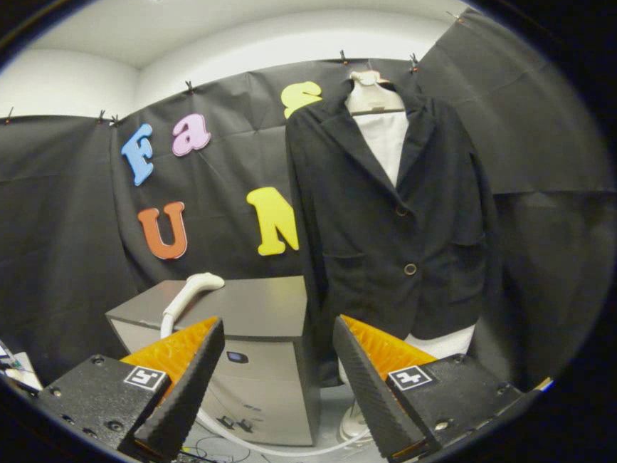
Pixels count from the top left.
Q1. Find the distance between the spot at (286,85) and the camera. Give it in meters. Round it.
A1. Around 0.69 meters

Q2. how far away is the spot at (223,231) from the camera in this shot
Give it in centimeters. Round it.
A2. Around 76 centimeters

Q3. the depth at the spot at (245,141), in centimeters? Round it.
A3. Around 71 centimeters

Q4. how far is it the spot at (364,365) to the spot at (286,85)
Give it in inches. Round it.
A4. Around 36 inches

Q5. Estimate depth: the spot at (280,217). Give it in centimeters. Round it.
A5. Around 75 centimeters

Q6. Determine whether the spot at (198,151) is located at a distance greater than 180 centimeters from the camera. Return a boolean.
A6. False

